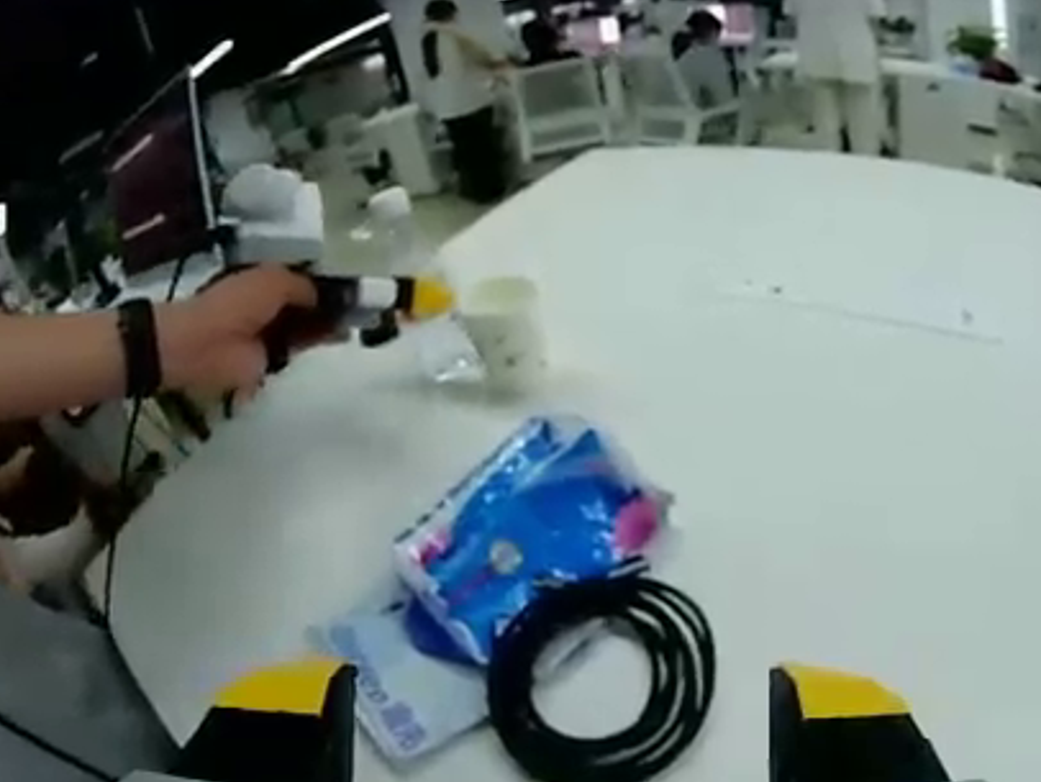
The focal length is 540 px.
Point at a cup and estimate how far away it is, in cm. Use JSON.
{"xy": [508, 365], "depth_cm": 43.7}
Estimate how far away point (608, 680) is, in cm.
25.2
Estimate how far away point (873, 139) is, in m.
2.205
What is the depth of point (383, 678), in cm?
26.4
